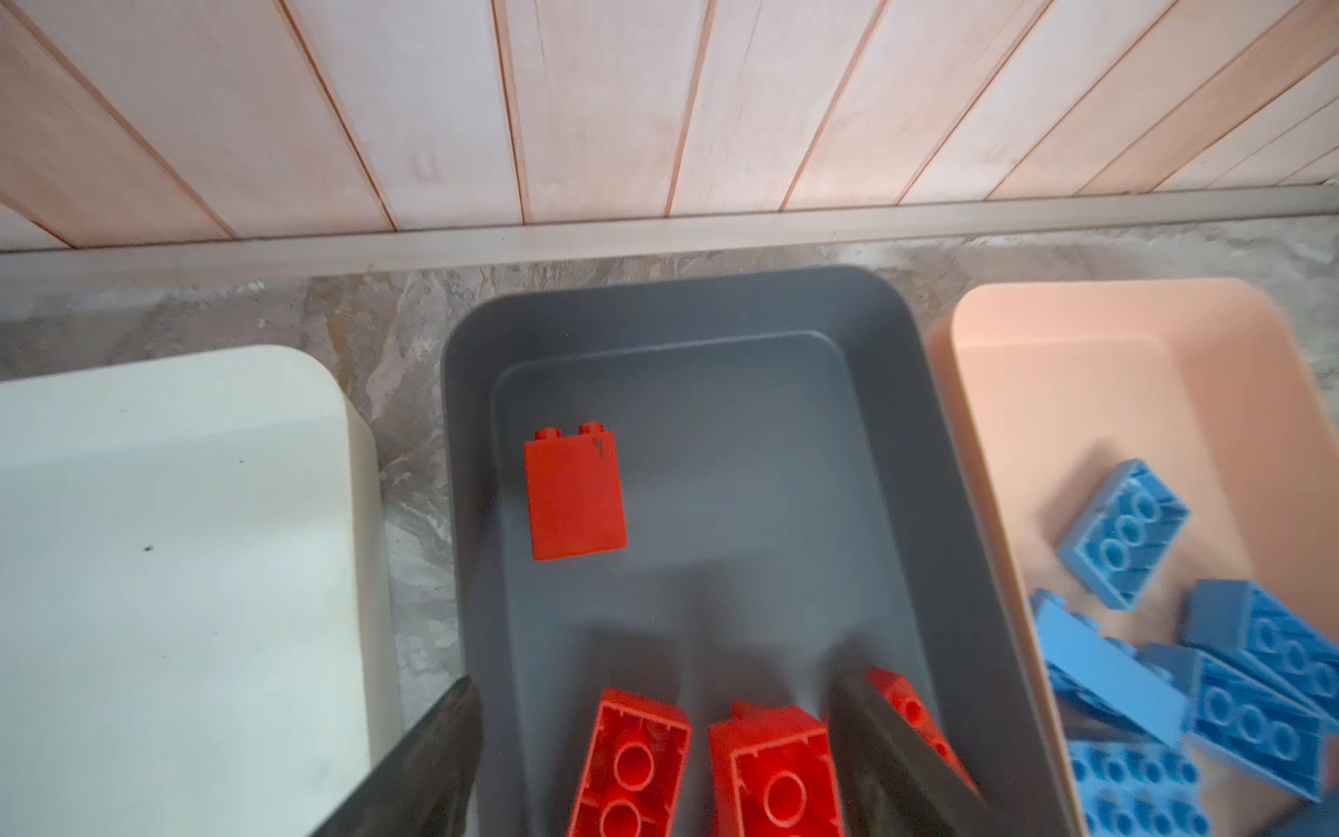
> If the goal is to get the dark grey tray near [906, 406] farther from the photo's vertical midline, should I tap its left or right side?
Left
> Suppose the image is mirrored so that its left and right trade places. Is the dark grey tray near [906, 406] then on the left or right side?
Left
